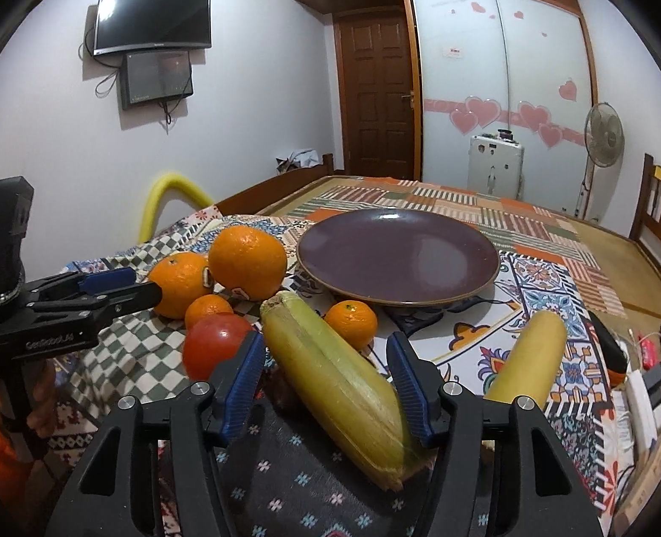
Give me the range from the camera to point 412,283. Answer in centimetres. 21.1
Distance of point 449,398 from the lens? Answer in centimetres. 6.9
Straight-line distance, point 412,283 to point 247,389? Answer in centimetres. 16.5
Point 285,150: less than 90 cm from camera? nope
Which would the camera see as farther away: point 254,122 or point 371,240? point 254,122
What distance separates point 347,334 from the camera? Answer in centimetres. 15.2
